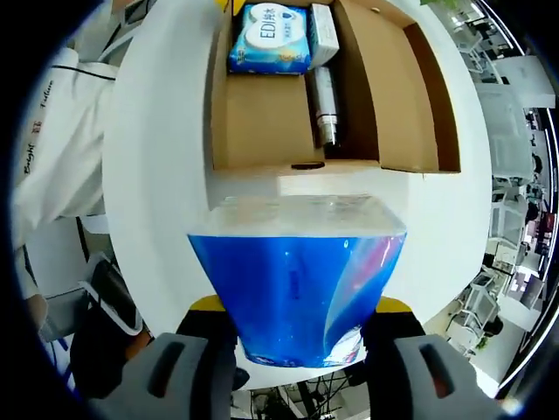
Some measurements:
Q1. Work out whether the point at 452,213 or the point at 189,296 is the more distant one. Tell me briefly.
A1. Probably the point at 452,213.

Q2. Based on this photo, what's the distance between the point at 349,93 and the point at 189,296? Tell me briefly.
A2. Close to 350 millimeters.

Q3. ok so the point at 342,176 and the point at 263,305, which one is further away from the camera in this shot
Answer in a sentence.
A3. The point at 342,176 is further away.

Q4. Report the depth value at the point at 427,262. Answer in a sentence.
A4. It's 334 millimeters away.

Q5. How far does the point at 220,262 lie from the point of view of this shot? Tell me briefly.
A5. Somewhere near 62 millimeters.

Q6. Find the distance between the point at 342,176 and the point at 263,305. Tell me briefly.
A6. Looks like 217 millimeters.

